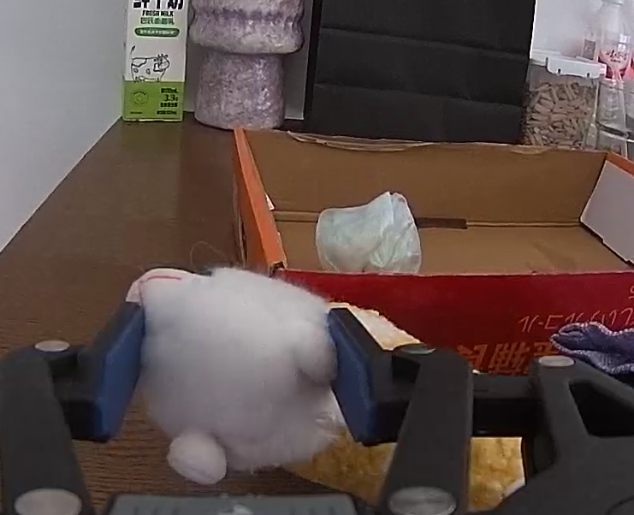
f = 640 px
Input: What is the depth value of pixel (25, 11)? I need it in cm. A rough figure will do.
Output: 75 cm
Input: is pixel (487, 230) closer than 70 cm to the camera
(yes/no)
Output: yes
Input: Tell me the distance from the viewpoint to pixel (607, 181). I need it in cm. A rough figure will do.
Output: 52 cm
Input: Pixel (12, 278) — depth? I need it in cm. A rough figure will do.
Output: 36 cm
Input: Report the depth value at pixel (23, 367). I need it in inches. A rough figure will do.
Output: 4 in
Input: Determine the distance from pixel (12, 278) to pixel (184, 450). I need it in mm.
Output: 282 mm
